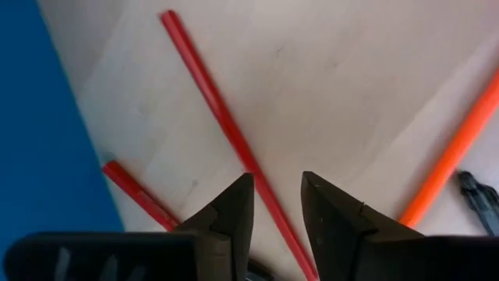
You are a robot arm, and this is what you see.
### Suppose a detector swapped the horizontal pixel positions of the orange pencil seen at (479, 116) and the thin red pencil seen at (170, 19), with x growing rightward. Would the x-value it gives the orange pencil seen at (479, 116) be too large or too small?
too small

### To close up the packing gap between the gripper and the orange pencil seen at (479, 116), which direction should the orange pencil seen at (479, 116) be pushed, as seen from the camera, right or left?
left

### If the left and right halves of the photo were swapped, would the thin red pencil seen at (170, 19) end up in the left half?
no

